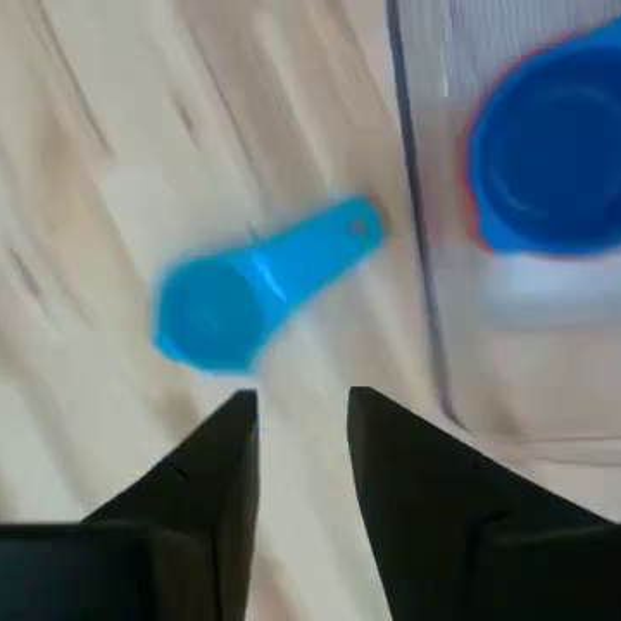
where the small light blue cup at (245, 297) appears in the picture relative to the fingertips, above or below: Above.
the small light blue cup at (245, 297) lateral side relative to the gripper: Left.
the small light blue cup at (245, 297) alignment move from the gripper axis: 13 millimetres left, then 41 millimetres down.
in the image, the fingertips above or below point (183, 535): Above.
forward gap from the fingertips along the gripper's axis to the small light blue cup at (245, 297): 199 millimetres.
